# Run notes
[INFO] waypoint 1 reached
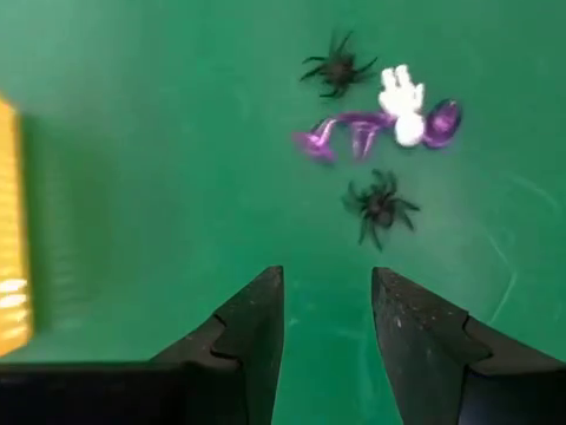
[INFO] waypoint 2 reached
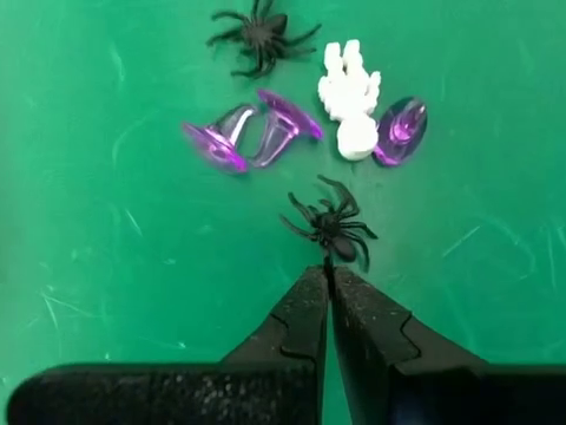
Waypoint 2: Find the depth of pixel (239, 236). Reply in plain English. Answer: Seen from the camera, pixel (239, 236) lies at a depth of 120 millimetres.
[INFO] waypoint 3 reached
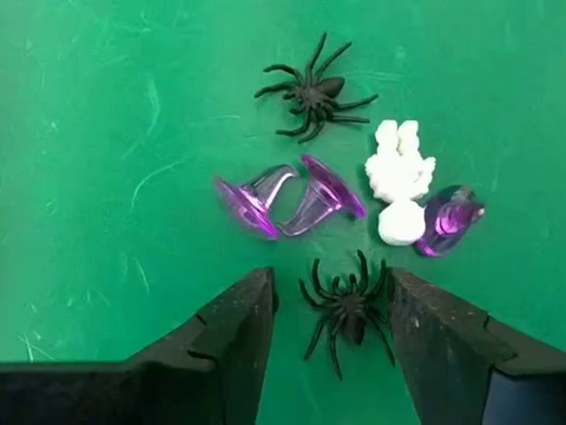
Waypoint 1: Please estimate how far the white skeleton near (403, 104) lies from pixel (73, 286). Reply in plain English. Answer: From the white skeleton near (403, 104) to pixel (73, 286) it is 179 millimetres.
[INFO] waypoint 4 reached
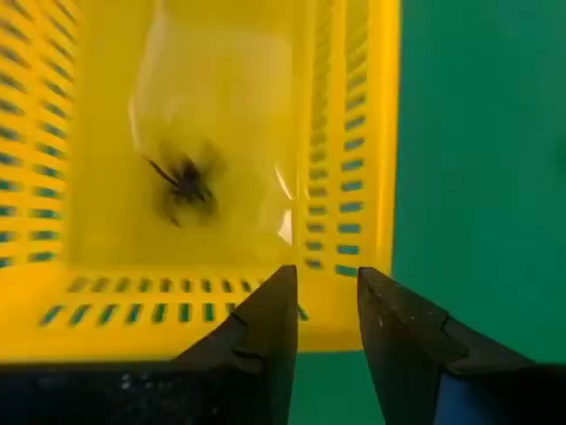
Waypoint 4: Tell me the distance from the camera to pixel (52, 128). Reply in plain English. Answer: The camera is separated from pixel (52, 128) by 137 millimetres.
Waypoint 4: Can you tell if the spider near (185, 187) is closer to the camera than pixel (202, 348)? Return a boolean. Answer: False
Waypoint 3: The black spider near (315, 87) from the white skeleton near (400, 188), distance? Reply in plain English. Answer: Between the black spider near (315, 87) and the white skeleton near (400, 188), the distance is 39 millimetres.
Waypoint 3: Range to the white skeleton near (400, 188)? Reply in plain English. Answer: From where the picture was taken, the white skeleton near (400, 188) is about 106 millimetres away.
